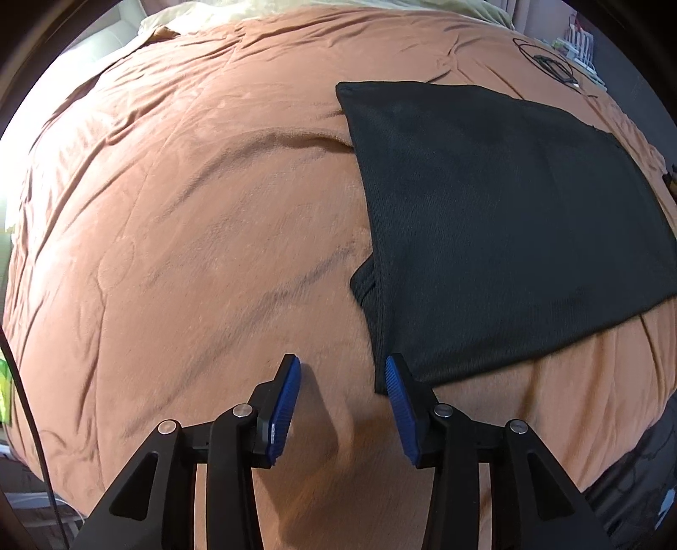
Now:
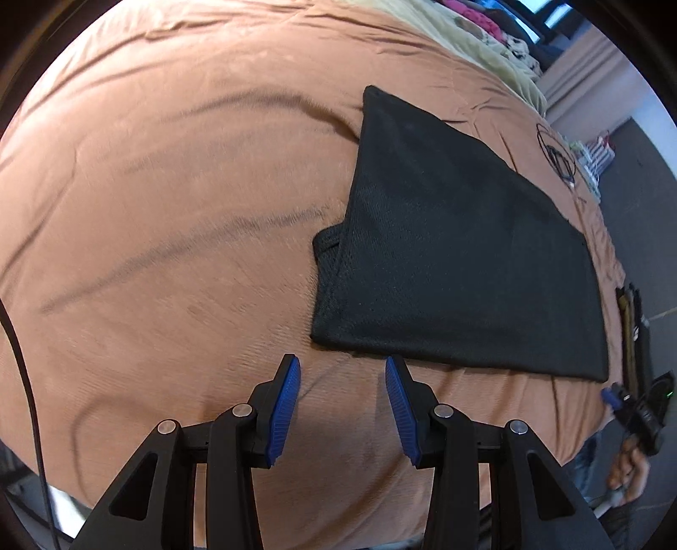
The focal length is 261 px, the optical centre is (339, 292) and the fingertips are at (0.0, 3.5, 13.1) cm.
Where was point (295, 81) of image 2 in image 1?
[263, 118]
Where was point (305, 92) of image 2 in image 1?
[275, 126]
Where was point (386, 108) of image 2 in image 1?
[366, 101]
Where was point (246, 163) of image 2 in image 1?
[253, 230]
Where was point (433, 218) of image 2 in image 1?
[466, 196]
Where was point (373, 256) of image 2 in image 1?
[419, 274]
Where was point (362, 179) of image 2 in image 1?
[374, 193]
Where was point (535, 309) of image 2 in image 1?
[603, 247]
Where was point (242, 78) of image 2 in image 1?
[212, 140]
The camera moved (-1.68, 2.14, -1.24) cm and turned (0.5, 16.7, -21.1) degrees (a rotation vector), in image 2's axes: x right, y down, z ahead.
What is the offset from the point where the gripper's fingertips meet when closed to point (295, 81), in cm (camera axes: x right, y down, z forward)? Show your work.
Match in image 1: (263, 118)
Lens distortion: too large to triangulate
Depth ≈ 19.2 cm
Right of the camera ≈ -4.3 cm
Down from the camera ≈ -20.8 cm
From the fingertips = (right, down, depth) - fingertips = (-4.3, -20.8, 19.2) - (0.0, 3.5, 13.1) = (-4.3, -24.3, 6.1) cm
Between the fingers? no
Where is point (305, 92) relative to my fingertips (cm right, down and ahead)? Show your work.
Match in image 1: (275, 126)
Lens distortion: too large to triangulate
Depth ≈ 18.6 cm
Right of the camera ≈ -3.1 cm
Down from the camera ≈ -18.5 cm
From the fingertips = (right, down, depth) - fingertips = (-3.1, -18.5, 18.6) - (0.0, 3.5, 13.1) = (-3.1, -22.0, 5.5) cm
Between the fingers? no
